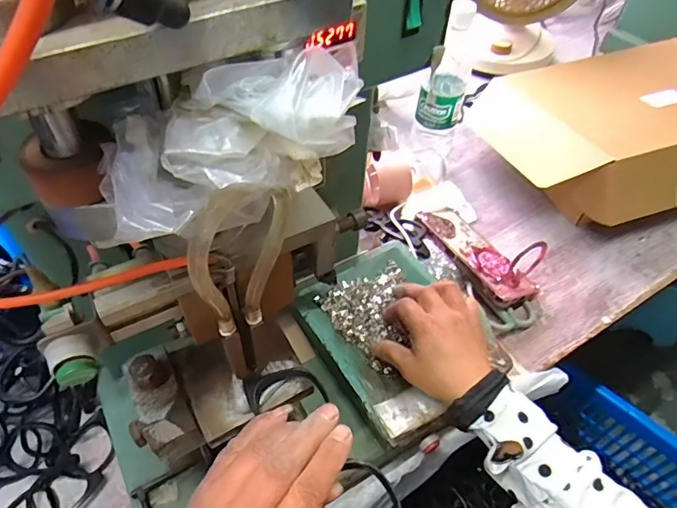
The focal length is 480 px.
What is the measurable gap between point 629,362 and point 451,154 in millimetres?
1006

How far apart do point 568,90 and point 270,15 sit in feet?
3.664

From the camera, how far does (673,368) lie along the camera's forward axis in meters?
1.383

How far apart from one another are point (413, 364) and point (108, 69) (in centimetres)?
35.7

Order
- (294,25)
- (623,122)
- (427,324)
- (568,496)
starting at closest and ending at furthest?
(294,25), (568,496), (427,324), (623,122)

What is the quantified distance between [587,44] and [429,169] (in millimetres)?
588

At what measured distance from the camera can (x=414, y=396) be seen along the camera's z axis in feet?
1.460

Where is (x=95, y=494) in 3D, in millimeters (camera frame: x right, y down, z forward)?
(-228, 225, 438)

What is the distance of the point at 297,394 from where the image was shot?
0.321 m

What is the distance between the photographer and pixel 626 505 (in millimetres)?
358

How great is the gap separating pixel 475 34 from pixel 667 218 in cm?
46.9

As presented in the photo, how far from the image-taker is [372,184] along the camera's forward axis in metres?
0.662

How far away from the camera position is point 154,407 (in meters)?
0.303

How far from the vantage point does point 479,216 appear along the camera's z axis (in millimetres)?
708

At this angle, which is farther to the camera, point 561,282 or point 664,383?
point 664,383

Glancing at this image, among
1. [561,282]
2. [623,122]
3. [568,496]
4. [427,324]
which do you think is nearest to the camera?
[568,496]

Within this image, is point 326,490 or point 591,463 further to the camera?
point 591,463

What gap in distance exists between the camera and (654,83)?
0.926m

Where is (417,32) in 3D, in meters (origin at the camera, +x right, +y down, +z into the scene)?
(0.050, -0.143, 0.317)

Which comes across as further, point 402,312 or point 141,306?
point 402,312

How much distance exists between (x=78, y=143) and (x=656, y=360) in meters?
1.613

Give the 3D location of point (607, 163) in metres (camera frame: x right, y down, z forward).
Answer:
(0.329, -0.111, 0.610)

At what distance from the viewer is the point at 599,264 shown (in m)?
0.663
